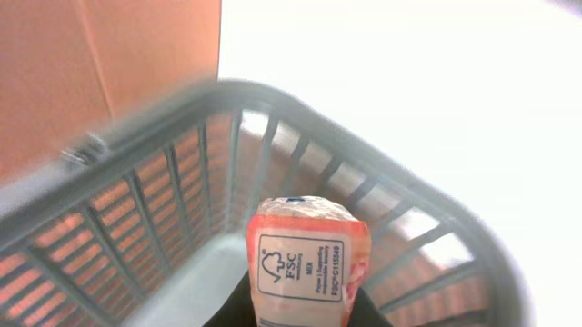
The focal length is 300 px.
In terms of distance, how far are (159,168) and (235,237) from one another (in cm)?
20.7

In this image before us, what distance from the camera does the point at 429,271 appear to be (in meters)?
0.266

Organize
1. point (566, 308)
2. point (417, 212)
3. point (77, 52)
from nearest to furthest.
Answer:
point (417, 212)
point (77, 52)
point (566, 308)

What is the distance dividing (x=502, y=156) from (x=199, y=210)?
38.4 centimetres

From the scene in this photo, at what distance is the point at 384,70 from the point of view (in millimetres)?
401

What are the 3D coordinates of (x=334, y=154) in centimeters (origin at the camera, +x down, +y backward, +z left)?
(-0.9, -27.4, -3.8)

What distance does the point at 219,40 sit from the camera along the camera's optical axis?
52.9 centimetres

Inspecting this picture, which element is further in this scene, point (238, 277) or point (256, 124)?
point (238, 277)

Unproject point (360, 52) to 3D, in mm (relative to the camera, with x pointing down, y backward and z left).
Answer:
(-154, -405, -93)

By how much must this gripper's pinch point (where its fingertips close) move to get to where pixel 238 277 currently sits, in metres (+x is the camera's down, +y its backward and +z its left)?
(0.121, -0.306, 0.073)

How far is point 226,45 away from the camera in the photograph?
53.1cm

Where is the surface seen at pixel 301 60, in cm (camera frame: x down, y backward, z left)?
(-16.3, -46.3, -1.3)

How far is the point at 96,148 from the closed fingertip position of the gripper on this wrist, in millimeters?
169

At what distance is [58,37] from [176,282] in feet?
1.040

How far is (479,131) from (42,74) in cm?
53.2

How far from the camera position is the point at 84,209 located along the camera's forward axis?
0.667 feet

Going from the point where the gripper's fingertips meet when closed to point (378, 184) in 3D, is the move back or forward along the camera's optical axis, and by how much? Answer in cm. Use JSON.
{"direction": "forward", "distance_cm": 16.8}

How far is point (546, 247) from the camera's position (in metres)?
0.401

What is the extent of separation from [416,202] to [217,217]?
0.802ft

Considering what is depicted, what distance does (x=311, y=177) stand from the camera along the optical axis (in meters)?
0.298

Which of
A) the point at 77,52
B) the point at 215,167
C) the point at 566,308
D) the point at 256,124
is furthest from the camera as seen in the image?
the point at 566,308

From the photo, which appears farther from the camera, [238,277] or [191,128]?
[238,277]

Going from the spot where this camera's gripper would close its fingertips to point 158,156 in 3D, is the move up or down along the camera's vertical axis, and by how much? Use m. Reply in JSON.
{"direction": "up", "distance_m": 0.040}

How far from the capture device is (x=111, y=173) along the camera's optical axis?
209mm

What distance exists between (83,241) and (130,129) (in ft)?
0.296

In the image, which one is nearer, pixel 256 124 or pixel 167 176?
pixel 167 176

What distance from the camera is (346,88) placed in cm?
44.8
